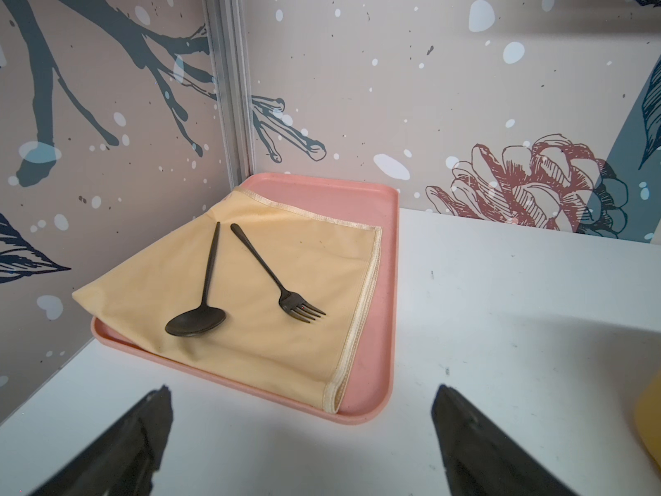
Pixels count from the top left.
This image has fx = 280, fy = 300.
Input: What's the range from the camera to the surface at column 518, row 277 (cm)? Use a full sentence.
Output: The range from the camera to the surface at column 518, row 277 is 33.4 centimeters.
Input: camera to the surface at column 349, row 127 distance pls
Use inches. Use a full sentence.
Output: Along the camera's viewing axis, the surface at column 349, row 127 is 18.2 inches out.
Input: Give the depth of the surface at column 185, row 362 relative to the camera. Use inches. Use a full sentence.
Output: The surface at column 185, row 362 lies at roughly 8.2 inches from the camera.
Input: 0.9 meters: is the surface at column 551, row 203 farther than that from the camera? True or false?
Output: false
